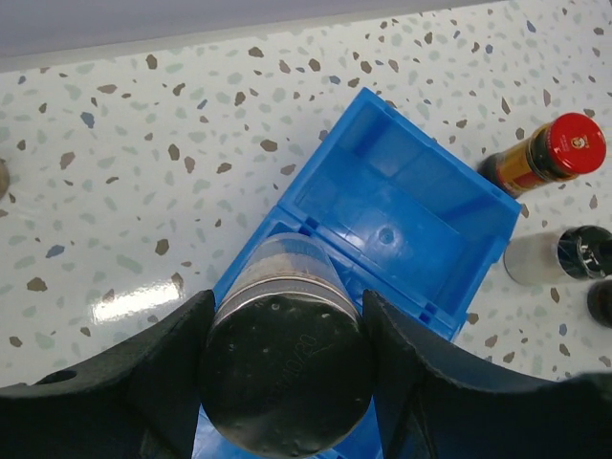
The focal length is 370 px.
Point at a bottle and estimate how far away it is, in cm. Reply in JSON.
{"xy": [575, 253], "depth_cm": 38.6}
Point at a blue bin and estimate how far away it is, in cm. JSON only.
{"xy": [413, 229], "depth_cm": 47.1}
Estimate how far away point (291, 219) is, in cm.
33.4
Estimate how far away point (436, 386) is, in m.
0.06
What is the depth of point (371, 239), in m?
0.46
